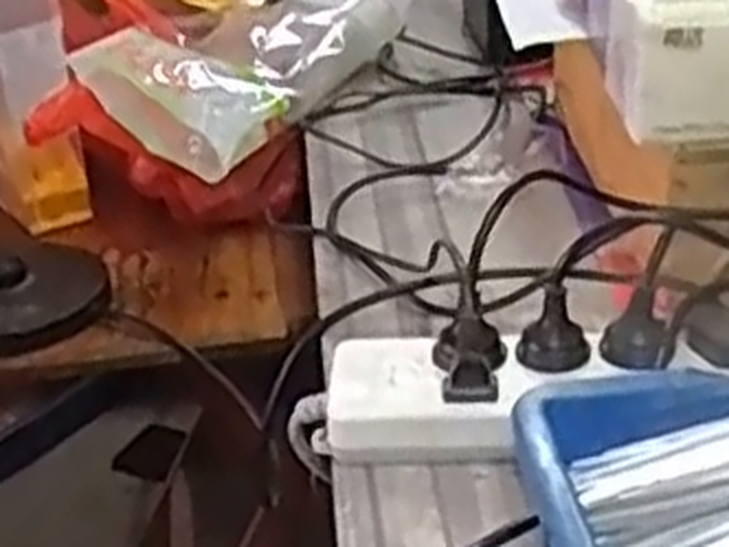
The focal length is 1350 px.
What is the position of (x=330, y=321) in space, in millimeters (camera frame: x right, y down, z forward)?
(-19, 26, 736)

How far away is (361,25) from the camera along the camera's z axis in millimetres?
1050

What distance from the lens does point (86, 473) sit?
65.07 inches

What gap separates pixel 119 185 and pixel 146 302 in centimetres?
14.2

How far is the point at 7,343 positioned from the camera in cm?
94.2

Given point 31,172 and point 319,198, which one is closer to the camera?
point 319,198

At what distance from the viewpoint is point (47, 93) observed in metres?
1.01

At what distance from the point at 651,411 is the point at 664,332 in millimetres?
102

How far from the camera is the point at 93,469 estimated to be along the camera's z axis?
1.66m

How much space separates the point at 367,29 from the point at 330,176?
0.649ft

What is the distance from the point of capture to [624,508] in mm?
513

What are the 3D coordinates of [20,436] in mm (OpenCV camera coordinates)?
(-422, 200, 1663)

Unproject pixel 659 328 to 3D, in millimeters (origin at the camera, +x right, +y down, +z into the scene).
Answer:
(142, 26, 644)

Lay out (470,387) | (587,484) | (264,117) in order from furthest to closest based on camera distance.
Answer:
1. (264,117)
2. (470,387)
3. (587,484)

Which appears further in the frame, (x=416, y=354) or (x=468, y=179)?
(x=468, y=179)

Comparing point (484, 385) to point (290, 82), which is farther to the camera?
point (290, 82)

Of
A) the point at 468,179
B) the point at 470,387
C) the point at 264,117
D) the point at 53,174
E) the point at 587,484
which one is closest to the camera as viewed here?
the point at 587,484

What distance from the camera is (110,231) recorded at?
107.9 cm

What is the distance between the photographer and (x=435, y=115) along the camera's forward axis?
1.01 meters

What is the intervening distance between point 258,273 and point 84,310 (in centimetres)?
13.1

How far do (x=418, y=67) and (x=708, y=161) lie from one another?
437 millimetres

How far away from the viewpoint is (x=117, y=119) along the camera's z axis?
3.263 ft

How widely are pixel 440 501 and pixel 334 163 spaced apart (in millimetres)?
360
